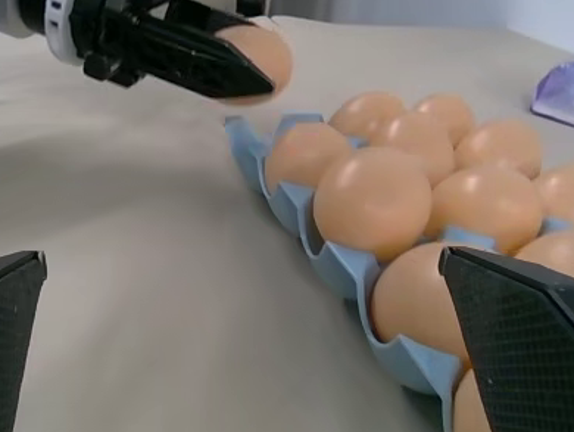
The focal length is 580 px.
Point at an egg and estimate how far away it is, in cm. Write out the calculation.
Location: (374, 193)
Edges: (321, 180), (426, 219)
Span in the image = √((426 − 321)² + (219 − 180)²) = 112 px
True span ≈ 4.0 cm
Distance = focal length × true span / span in the image = 580 × 4.0 / 112 = 20.7 cm
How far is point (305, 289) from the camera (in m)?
0.237
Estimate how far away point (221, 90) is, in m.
0.288
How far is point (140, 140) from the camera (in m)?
0.348
